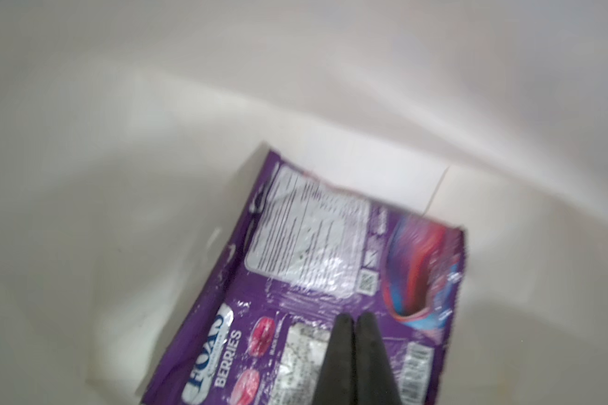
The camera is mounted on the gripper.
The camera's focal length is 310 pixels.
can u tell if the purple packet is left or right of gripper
Left
